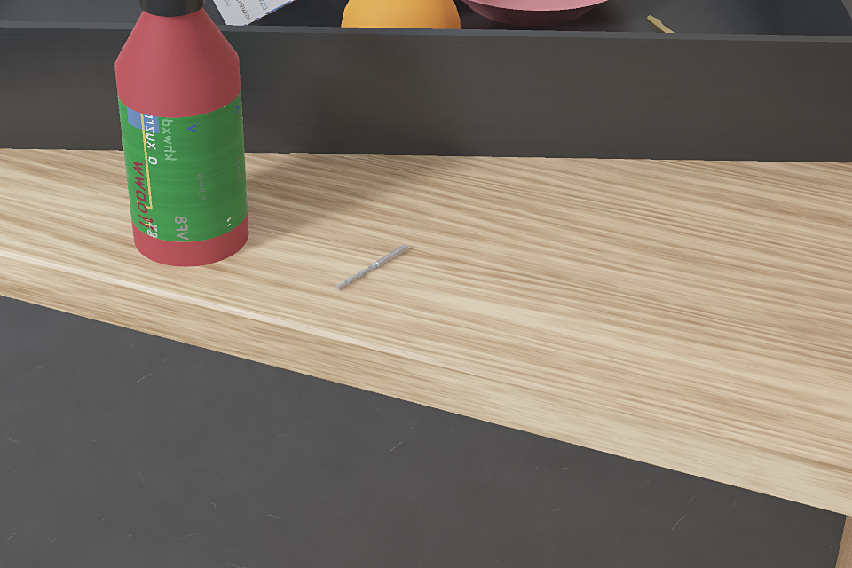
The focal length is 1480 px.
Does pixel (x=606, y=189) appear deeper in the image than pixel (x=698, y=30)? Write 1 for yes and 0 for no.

0

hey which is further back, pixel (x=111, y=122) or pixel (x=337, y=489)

pixel (x=337, y=489)

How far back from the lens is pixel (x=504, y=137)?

I'd say 0.83m.

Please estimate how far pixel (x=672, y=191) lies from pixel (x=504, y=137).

Best guess: 0.10m.

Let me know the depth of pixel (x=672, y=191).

It's roughly 0.81m from the lens.

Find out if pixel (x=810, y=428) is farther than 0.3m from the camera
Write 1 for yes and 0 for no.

1

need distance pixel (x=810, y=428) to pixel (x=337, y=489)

I get 0.96m.

